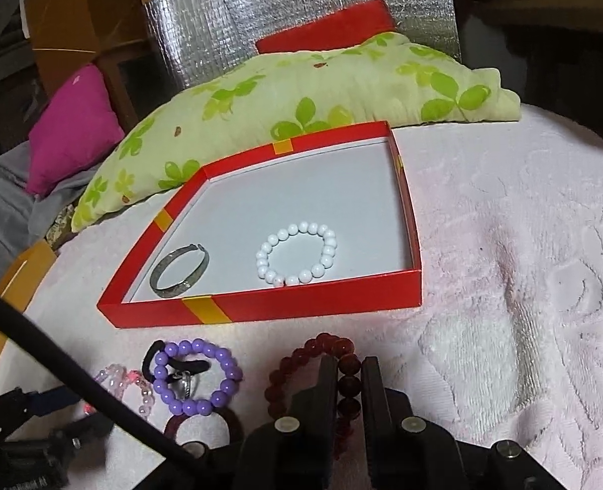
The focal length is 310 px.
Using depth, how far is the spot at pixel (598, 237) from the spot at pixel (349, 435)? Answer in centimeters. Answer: About 23.8cm, straight-line.
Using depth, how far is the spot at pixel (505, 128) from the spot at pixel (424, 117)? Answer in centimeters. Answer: About 12.1cm, straight-line.
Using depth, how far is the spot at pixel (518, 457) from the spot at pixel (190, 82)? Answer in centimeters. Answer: About 123.9cm, straight-line.
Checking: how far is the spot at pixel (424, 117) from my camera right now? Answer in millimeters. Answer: 391mm from the camera.
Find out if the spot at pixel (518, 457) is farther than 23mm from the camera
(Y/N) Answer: Y
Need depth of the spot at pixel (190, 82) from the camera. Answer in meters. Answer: Around 0.983m.
